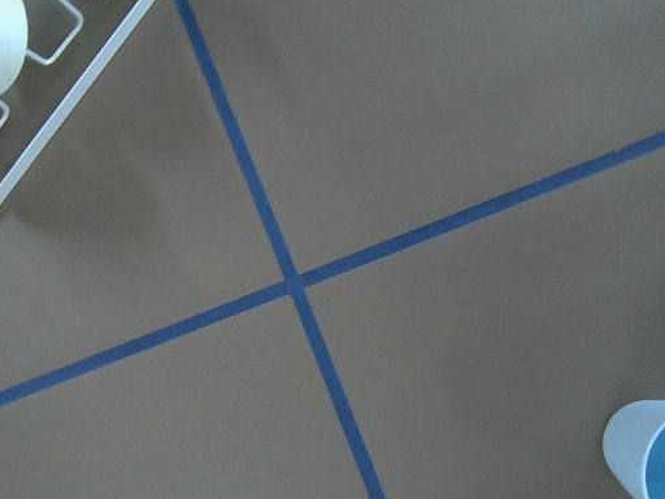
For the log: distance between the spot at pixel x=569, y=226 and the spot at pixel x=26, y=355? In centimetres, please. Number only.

38.4

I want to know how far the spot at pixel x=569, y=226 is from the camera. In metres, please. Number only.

0.404

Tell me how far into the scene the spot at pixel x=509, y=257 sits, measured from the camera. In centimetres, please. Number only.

40.4

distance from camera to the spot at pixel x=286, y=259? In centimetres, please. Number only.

41.5

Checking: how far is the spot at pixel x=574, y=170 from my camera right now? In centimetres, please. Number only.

40.7

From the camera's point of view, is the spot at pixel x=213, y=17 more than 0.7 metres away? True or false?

False.

